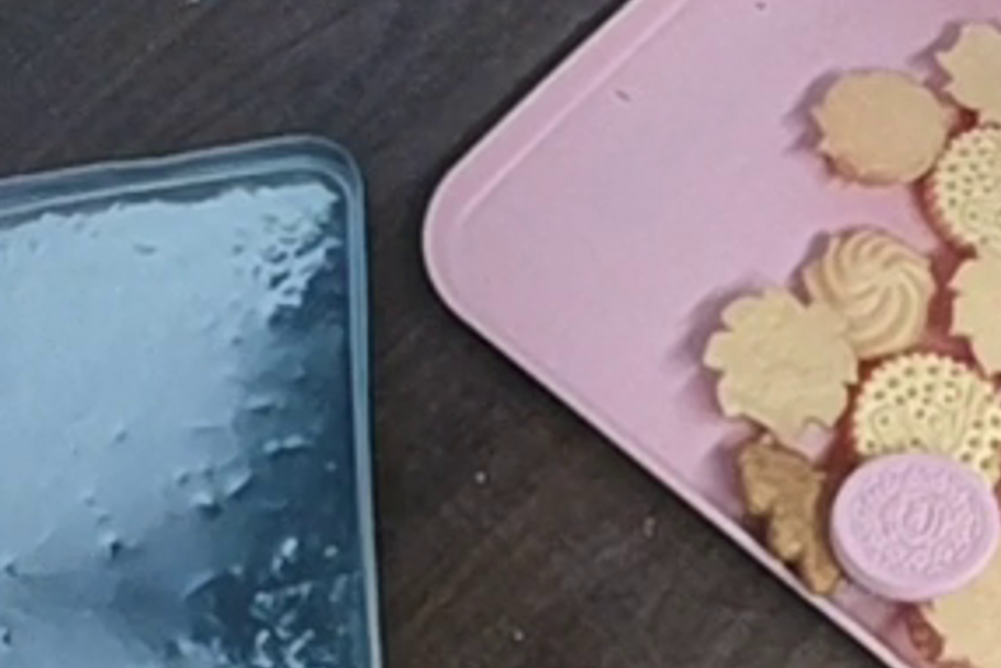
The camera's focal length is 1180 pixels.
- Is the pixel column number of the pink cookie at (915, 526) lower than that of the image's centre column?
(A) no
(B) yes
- (A)
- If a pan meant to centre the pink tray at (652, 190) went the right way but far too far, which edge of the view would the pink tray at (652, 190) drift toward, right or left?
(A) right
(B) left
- (B)
